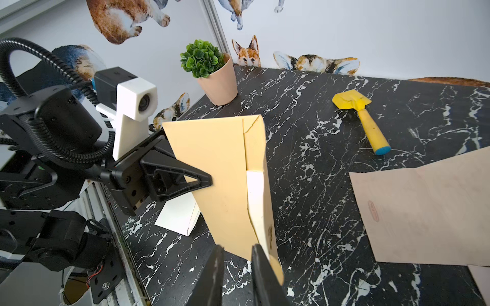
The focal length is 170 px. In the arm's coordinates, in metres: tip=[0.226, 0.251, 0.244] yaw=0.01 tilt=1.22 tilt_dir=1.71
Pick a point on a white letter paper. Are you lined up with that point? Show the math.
White letter paper: at (254, 201)
Spot straight below the gripper: (290, 296)
Error right in the picture: about -0.001 m
Error up in the picture: about 0.055 m
Picture right, in the arm's axes = (cos(yaw), sin(yaw)) = (cos(0.01), sin(0.01)) = (1.000, 0.010)
Picture up, in the arm's axes = (-sin(yaw), cos(yaw)) = (-0.010, 1.000)
Move = error right * picture right + error up * picture up = -0.001 * (1.000, 0.010) + 0.055 * (-0.010, 1.000) = (-0.002, 0.055) m
Target = tip + move = (0.226, 0.251) + (-0.002, 0.055) = (0.224, 0.306) m
Distance to move = sqrt((-0.002)^2 + 0.055^2) = 0.055 m
Lined up (within 0.02 m)? 0.055 >= 0.02, so no
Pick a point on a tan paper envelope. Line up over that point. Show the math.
Tan paper envelope: at (220, 169)
Spot straight below the gripper: (290, 296)
Error right in the picture: about -0.028 m
Error up in the picture: about 0.079 m
Picture right, in the arm's axes = (cos(yaw), sin(yaw)) = (cos(0.01), sin(0.01)) = (1.000, 0.010)
Picture up, in the arm's axes = (-sin(yaw), cos(yaw)) = (-0.010, 1.000)
Move = error right * picture right + error up * picture up = -0.028 * (1.000, 0.010) + 0.079 * (-0.010, 1.000) = (-0.029, 0.079) m
Target = tip + move = (0.226, 0.251) + (-0.029, 0.079) = (0.197, 0.330) m
Distance to move = sqrt((-0.029)^2 + 0.079^2) = 0.084 m
Lined up before moving (within 0.02 m)? 0.084 >= 0.02, so no
